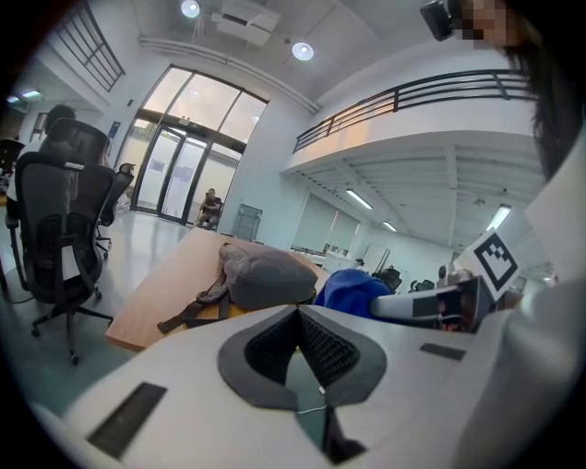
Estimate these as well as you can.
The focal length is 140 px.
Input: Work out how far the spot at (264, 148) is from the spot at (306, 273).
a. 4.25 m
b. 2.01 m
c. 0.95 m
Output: a
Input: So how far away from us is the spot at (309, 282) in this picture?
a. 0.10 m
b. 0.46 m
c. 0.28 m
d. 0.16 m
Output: b
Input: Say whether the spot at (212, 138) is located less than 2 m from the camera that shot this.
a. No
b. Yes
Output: a
